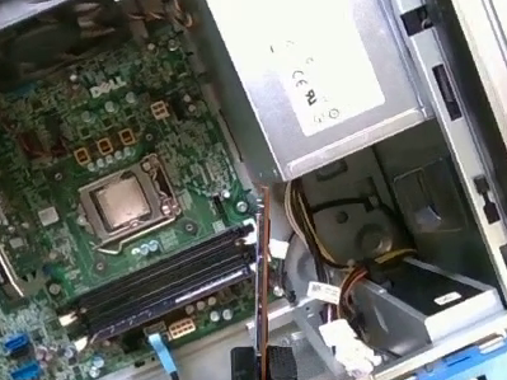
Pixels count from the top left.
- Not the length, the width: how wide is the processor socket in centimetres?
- 6.7 cm
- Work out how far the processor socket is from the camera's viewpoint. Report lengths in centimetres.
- 37.9 cm
